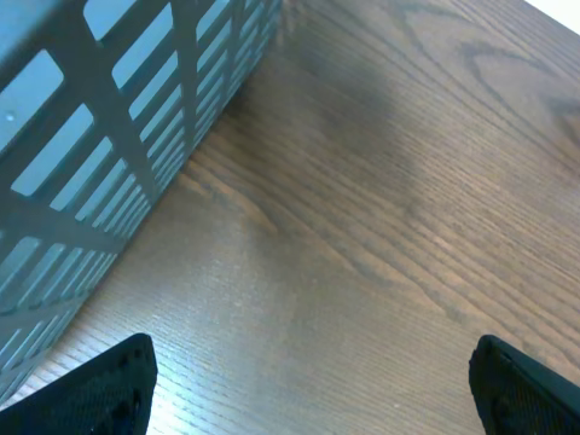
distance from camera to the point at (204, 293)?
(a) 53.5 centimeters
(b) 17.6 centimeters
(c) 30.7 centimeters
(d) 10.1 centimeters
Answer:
c
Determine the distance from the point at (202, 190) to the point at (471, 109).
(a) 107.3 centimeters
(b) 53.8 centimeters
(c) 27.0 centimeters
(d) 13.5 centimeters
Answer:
c
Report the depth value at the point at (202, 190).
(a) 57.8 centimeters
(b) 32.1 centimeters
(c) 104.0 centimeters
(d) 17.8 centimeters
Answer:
b
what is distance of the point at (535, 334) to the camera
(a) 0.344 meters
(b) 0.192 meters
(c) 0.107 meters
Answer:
a
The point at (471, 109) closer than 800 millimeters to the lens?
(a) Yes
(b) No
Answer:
a
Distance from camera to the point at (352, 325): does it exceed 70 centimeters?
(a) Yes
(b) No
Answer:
b
